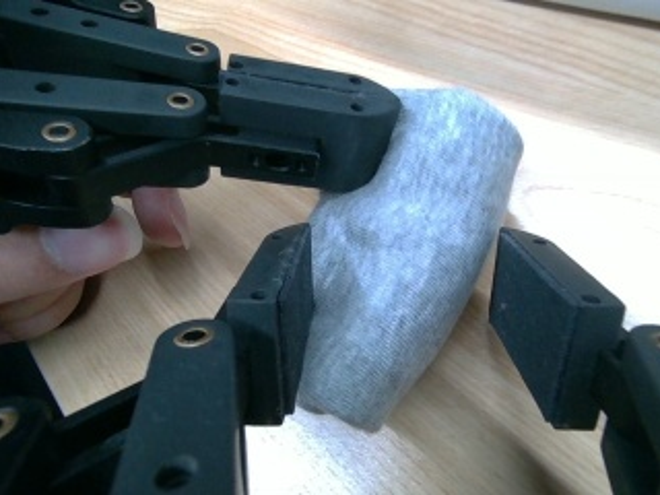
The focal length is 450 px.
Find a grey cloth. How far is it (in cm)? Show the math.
Position in the image: (405, 232)
Edges: (321, 410), (463, 92)
Span in pixels = √((463 − 321)² + (410 − 92)²) = 348 px
Actual span ≈ 7.3 cm
Depth = focal length × actual span / span in pixels = 450 × 7.3 / 348 = 9.4 cm
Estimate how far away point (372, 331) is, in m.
0.086
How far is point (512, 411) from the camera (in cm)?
10.4
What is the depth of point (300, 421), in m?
0.117
